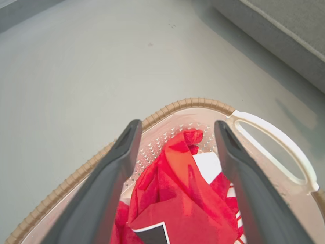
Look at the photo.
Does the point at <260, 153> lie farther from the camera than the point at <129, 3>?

no

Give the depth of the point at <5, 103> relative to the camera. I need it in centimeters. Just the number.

34.8

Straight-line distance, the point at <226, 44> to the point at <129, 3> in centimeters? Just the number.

27.2

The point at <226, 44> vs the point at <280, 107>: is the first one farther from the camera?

yes

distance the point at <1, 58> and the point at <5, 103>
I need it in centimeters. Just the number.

11.2

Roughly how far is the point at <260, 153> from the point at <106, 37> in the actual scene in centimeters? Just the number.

39.5

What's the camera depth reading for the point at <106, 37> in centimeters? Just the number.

41.4

